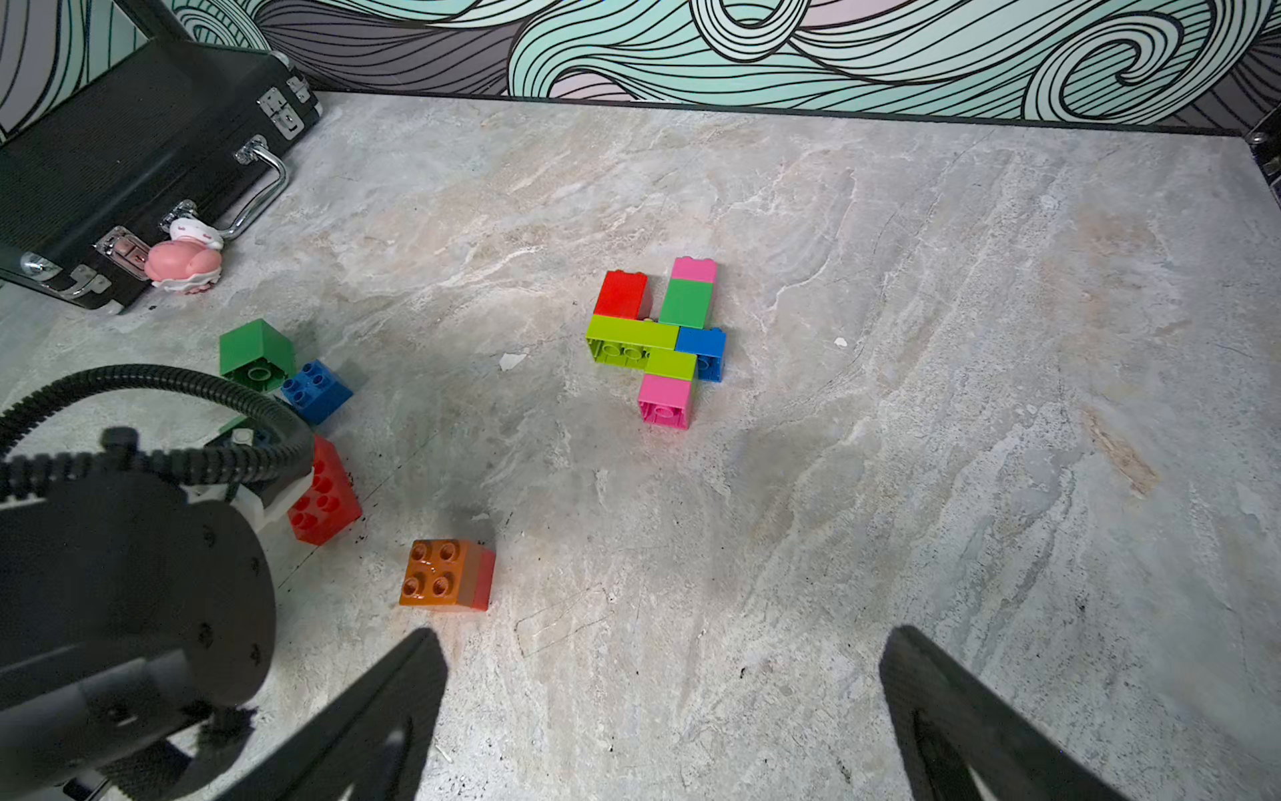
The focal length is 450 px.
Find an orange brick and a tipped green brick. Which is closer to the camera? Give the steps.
Orange brick: pixel (443, 575), depth ~ 23.9 cm
Tipped green brick: pixel (257, 354), depth ~ 33.8 cm
Comparison: 23.9 < 33.8
Closer to the camera: orange brick
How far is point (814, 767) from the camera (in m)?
0.22
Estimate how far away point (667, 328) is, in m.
0.32
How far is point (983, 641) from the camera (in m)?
0.24
